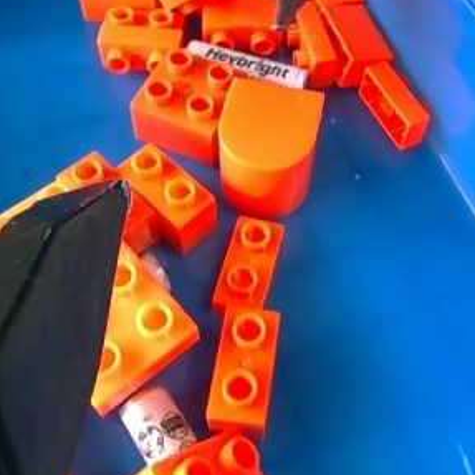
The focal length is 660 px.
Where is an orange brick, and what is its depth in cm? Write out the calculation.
Pixel: (184, 207)
Edges: (137, 153), (204, 237)
Size in pixels = √((204 - 137)² + (237 - 153)²) = 107 px
True size ≈ 3.4 cm
Depth = focal length × true size / size in pixels = 660 × 3.4 / 107 = 21.0 cm
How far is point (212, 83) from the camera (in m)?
0.222
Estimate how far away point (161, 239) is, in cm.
21.2
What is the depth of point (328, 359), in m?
0.194
